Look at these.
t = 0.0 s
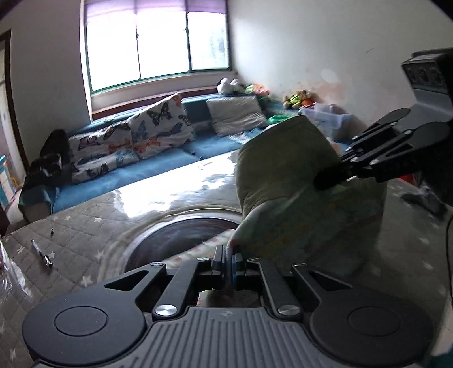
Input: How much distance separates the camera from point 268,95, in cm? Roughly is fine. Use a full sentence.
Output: The depth at point 268,95 is 243 cm.
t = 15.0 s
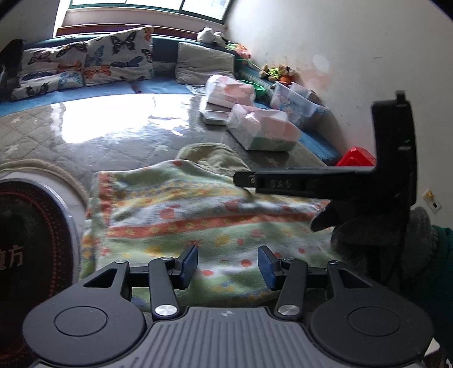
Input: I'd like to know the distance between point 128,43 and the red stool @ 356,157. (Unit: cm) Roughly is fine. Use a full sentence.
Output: Point 128,43 and the red stool @ 356,157 sit about 188 cm from each other.
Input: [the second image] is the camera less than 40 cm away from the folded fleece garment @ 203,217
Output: yep
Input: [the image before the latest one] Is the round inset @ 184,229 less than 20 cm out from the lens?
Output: nope
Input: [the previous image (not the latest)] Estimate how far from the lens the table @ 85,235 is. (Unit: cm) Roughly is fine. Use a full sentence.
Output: The estimated depth of the table @ 85,235 from the camera is 36 cm.
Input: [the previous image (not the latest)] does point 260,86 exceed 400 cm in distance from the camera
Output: nope
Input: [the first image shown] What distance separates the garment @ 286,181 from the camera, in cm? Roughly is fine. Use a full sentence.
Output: Looking through the camera, the garment @ 286,181 is about 18 cm away.
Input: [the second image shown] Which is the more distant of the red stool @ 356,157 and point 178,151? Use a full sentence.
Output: Out of the red stool @ 356,157 and point 178,151, the one further from the camera is the red stool @ 356,157.
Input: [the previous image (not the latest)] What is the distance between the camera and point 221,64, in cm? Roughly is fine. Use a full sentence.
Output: Point 221,64 appears at a camera distance of 272 cm.
